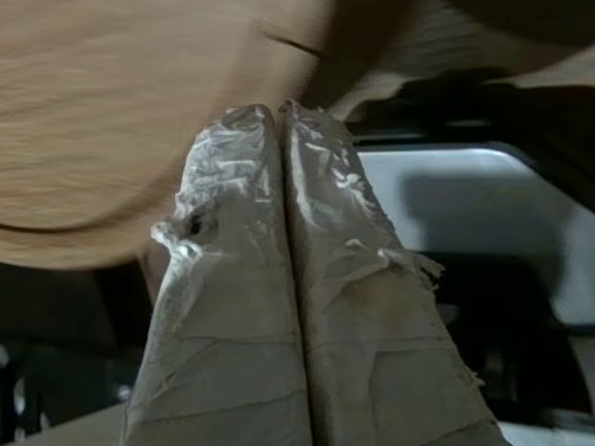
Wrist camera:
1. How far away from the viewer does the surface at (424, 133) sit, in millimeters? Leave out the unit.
666
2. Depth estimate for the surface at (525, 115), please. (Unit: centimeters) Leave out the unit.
84
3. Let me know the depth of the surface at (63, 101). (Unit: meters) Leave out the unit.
0.32
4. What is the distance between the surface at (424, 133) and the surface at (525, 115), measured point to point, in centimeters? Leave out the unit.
23
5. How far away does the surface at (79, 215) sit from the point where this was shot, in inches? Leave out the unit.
13
